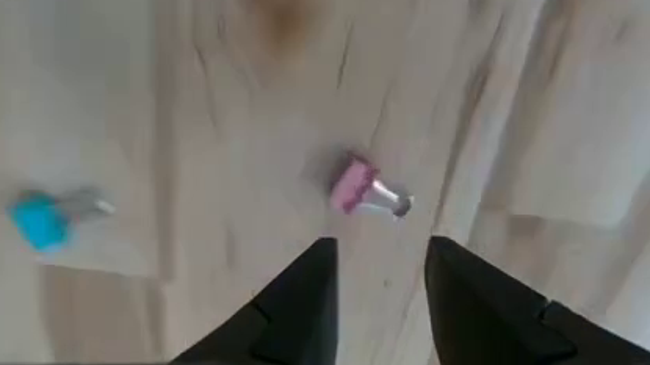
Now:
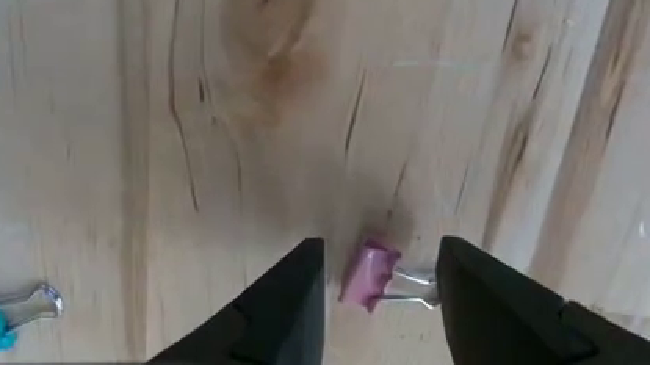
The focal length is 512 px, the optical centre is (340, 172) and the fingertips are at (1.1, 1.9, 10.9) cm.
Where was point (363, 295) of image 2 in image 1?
[344, 201]
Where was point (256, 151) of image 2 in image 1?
[265, 84]
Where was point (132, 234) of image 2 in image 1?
[162, 150]
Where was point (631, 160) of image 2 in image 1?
[571, 96]
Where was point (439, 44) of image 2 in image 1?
[415, 0]
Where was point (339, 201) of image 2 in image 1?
[332, 126]
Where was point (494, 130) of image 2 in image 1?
[458, 72]
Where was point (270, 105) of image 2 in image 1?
[276, 47]
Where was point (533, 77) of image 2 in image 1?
[491, 29]
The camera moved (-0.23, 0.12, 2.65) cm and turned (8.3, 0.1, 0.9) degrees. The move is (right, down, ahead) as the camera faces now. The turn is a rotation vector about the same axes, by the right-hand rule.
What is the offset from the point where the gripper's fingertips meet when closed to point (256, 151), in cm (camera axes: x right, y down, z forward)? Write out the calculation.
Same point in image 1: (265, 84)
Lens distortion: small
Corrected for the turn = (265, 84) rotated by (-8.3, -0.1, -0.9) degrees = (264, 160)
Shift in y = 160 − 151 = 9 px, too small to triangulate
Depth ≈ 10.9 cm
Right of the camera = (x − centre x) × depth / focal length = (256 − 340) × 10.9 / 512 = -1.8 cm
Down from the camera = (y − centre y) × depth / focal length = (151 − 172) × 10.9 / 512 = -0.4 cm
Offset = (right, down, depth) − fingertips = (-1.8, -0.4, 10.9) − (1.1, 1.9, 10.9) = (-2.9, -2.3, 0.0) cm
Between the fingers? no
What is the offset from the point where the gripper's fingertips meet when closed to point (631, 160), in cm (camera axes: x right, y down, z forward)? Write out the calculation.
Same point in image 1: (571, 96)
Lens distortion: small
Corrected for the turn = (571, 96) rotated by (-8.3, -0.1, -0.9) degrees = (567, 167)
Shift in x = 567 − 631 = -64 px
Pixels from centre = 567 − 340 = 227 px
Depth = (focal length × move right − pixels from centre × move ahead) / shift = (512 × (-0.23) − 227 × 2.65) / (-64) = (-117.76 − 601.55) / (-64) = -719.31 / (-64) = 11.2 cm
Right of the camera = (x − centre x) × depth / focal length = (631 − 340) × 11.2 / 512 = 6.4 cm
Down from the camera = (y − centre y) × depth / focal length = (160 − 172) × 11.2 / 512 = -0.3 cm
Offset = (right, down, depth) − fingertips = (6.4, -0.3, 11.2) − (1.1, 1.9, 10.9) = (5.3, -2.2, 0.3) cm
Between the fingers? no
